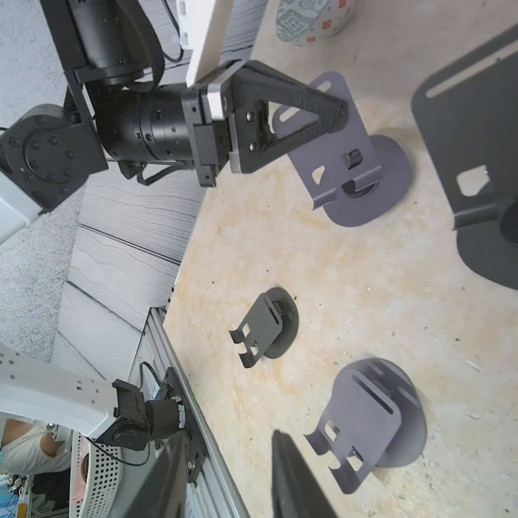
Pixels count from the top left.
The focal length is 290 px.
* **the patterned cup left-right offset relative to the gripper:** right by 91 mm
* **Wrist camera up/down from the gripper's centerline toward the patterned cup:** up
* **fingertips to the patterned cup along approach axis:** 368 mm
